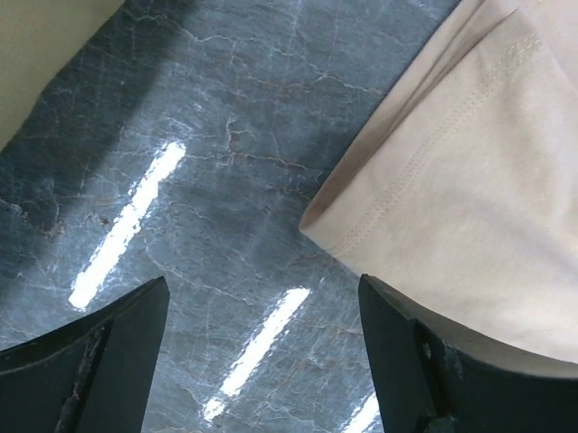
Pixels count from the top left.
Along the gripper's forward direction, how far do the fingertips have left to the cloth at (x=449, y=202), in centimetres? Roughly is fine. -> 6
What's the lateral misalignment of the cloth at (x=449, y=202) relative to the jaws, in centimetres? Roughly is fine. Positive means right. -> 9
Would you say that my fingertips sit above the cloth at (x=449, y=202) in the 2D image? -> no
